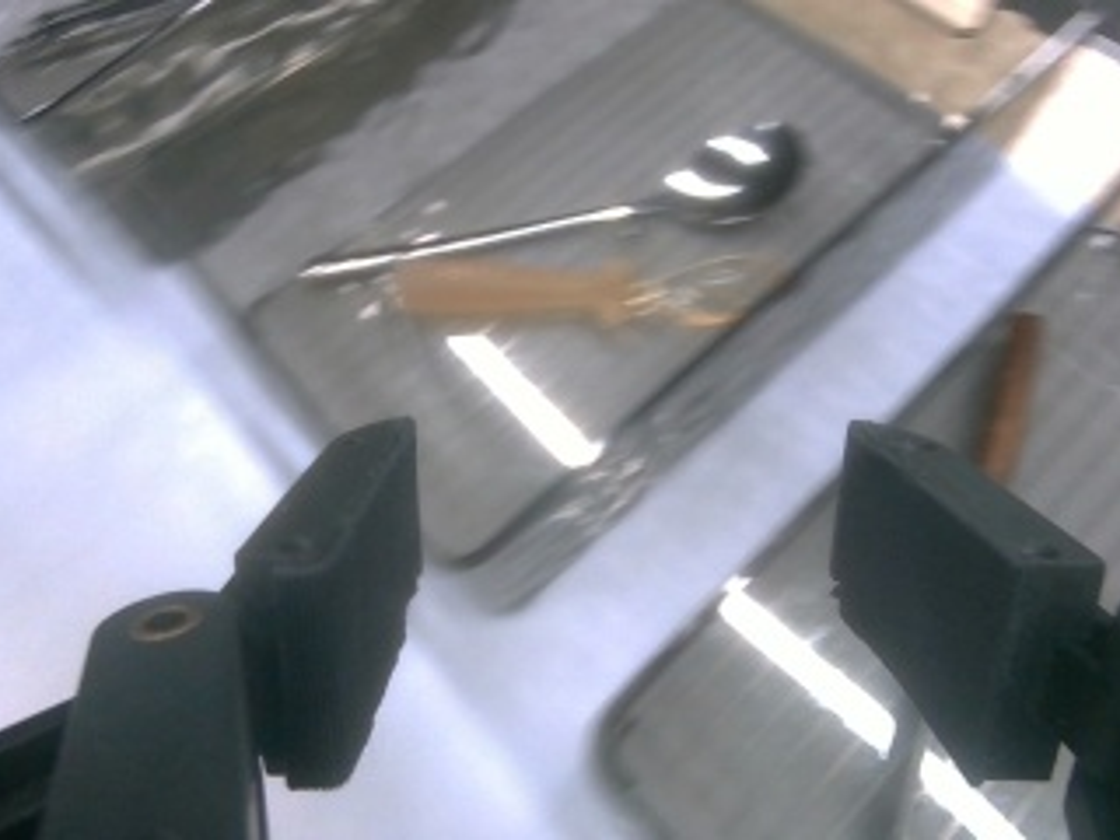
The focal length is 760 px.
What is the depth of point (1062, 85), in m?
0.30
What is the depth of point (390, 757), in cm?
21.8
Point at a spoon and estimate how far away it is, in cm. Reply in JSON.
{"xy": [736, 176], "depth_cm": 26.3}
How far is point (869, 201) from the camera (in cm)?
28.1
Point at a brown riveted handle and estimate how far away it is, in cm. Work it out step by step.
Position in the image: (442, 288)
Edge pixels: (396, 287), (638, 294)
Apparent size = sqrt((638 - 396)^2 + (294 - 287)^2) = 242 px
Real size: about 8.3 cm
Depth = focal length * real size / apparent size = 760 * 8.3 / 242 = 26.1 cm
